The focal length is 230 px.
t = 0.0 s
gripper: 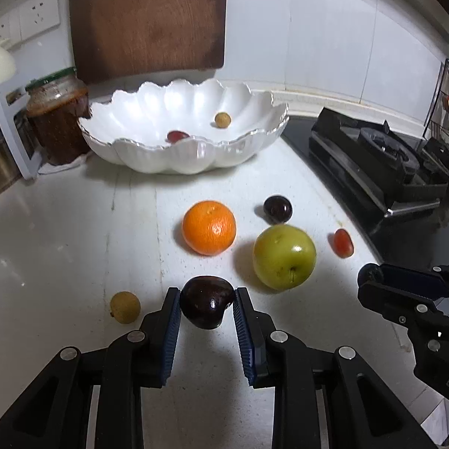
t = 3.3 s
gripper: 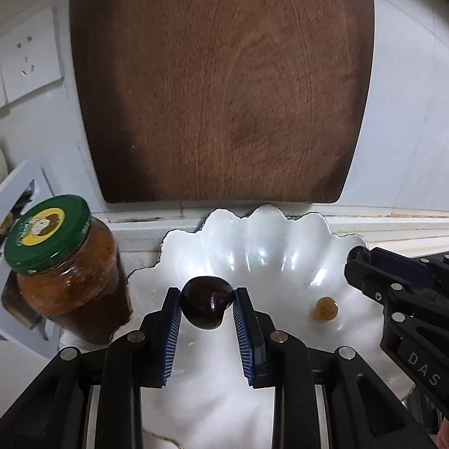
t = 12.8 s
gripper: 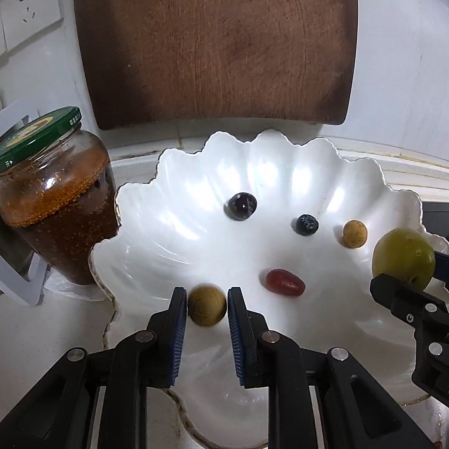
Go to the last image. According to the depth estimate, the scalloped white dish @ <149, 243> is 7.1 in from the camera.
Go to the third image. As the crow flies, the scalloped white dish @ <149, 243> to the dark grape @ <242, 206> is 3.7 in.
